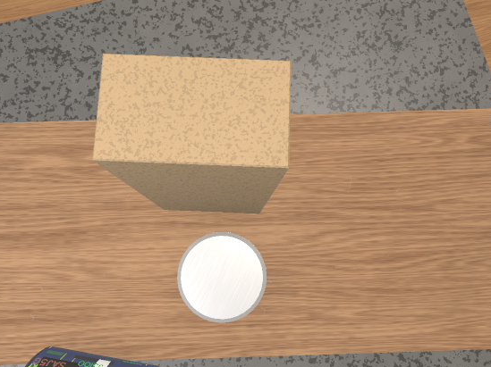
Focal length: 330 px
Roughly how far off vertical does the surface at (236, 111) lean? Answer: 90 deg
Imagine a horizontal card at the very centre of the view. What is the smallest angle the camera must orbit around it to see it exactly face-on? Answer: 13 deg
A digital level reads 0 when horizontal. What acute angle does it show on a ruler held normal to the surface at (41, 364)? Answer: 34 deg
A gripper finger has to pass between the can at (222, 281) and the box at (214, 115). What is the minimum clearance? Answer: 2.3cm
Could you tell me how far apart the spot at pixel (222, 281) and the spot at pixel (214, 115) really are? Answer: 17.8cm
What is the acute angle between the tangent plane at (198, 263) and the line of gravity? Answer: 90 deg
